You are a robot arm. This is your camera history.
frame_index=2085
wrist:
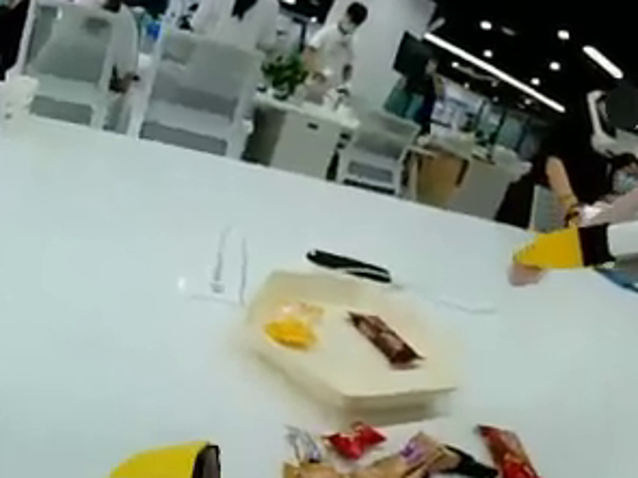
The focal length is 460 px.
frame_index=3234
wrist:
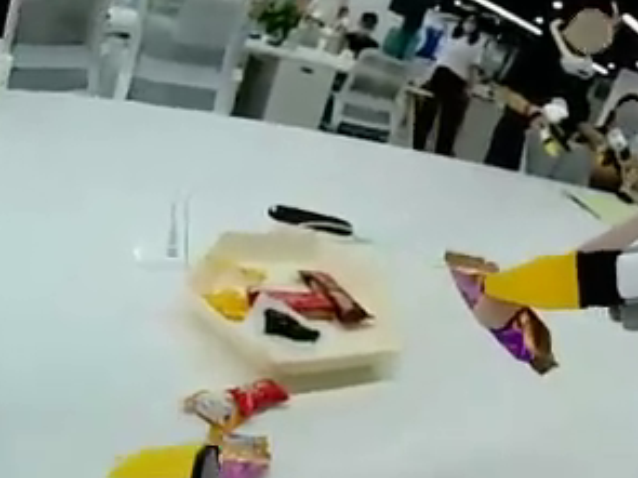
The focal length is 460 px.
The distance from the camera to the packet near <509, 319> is 0.2 m.
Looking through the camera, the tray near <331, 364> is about 0.4 m away.
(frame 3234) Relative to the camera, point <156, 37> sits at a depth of 1.6 m.
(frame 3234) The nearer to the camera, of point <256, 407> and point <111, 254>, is point <256, 407>.
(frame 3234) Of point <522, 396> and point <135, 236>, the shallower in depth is point <522, 396>.
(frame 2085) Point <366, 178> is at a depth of 3.2 m.
